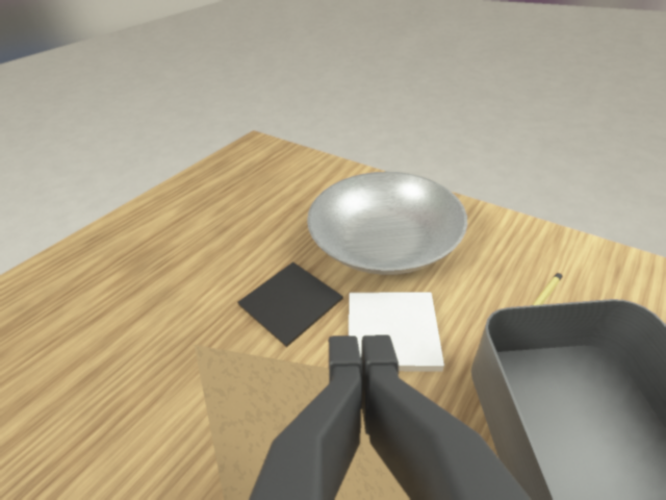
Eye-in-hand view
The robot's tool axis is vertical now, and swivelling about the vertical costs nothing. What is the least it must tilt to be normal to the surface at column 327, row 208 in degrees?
51 degrees
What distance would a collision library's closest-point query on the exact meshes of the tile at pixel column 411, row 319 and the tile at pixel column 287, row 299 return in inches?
0.3 in
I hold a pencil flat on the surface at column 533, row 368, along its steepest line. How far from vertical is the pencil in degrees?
90 degrees
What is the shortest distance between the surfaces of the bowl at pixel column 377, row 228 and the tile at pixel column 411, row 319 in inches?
0.7 in
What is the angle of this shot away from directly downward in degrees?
47 degrees
